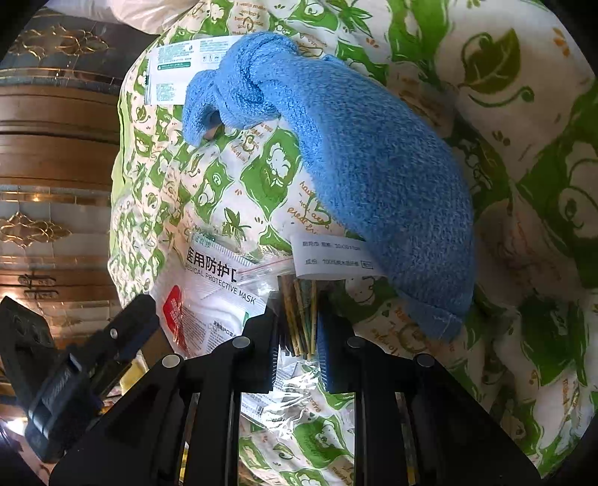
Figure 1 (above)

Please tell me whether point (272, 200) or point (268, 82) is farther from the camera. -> point (272, 200)
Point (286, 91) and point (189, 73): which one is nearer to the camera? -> point (286, 91)
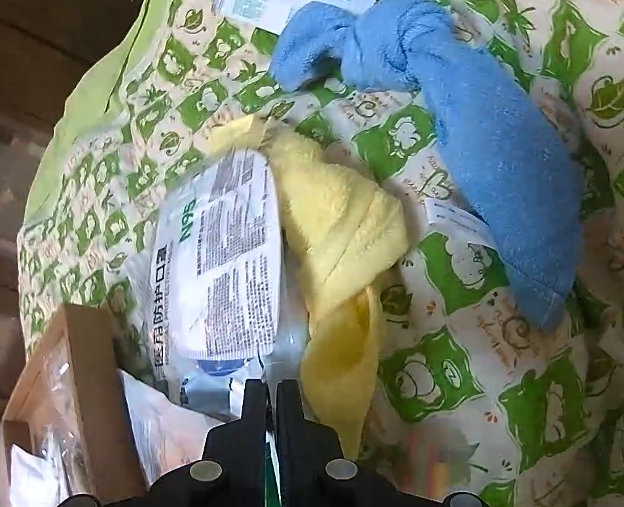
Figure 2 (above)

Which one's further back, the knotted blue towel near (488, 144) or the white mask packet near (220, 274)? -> white mask packet
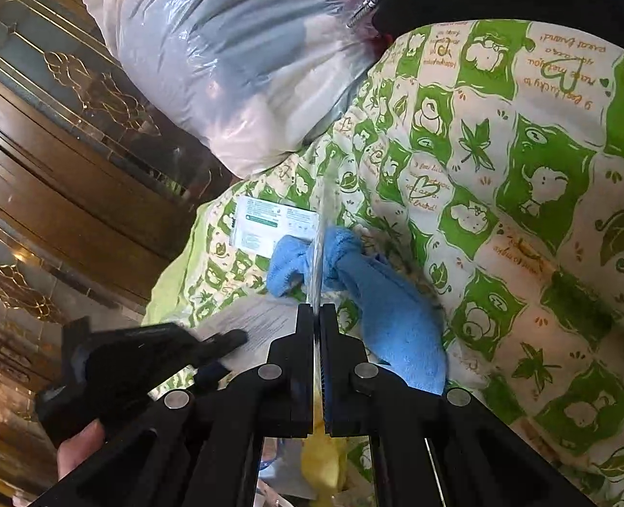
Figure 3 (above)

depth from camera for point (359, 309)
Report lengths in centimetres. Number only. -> 23.8
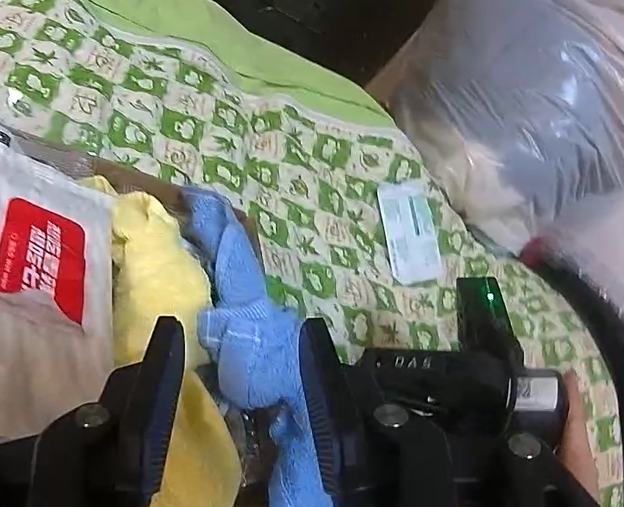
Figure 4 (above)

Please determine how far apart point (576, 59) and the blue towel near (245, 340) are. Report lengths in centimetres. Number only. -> 55.4
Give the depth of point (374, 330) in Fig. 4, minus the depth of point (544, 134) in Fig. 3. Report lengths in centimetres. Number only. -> 33.3
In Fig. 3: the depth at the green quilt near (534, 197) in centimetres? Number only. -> 9.2
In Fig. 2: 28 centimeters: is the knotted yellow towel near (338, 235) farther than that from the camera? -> Nope
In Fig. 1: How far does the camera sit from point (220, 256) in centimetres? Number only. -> 15.3
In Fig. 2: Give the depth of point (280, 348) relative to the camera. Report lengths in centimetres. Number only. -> 16.7
